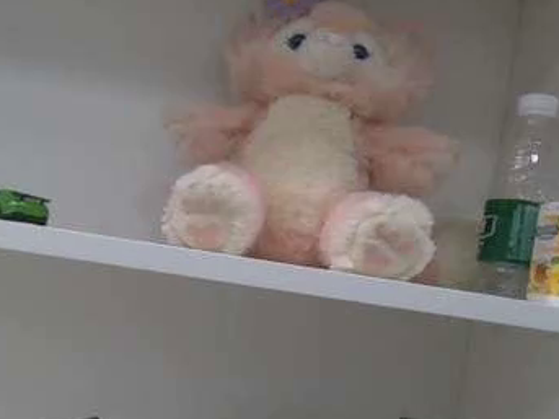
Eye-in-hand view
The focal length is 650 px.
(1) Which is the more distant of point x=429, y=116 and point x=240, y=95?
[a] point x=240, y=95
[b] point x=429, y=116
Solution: [b] point x=429, y=116
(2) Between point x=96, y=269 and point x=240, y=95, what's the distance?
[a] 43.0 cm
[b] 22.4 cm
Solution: [b] 22.4 cm
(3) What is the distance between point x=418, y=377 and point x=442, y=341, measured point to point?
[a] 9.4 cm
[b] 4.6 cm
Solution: [b] 4.6 cm
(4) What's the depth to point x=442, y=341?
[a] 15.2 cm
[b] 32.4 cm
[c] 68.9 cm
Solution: [c] 68.9 cm
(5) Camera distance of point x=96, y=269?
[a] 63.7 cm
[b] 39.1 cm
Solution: [a] 63.7 cm
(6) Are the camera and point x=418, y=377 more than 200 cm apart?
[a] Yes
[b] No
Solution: [b] No
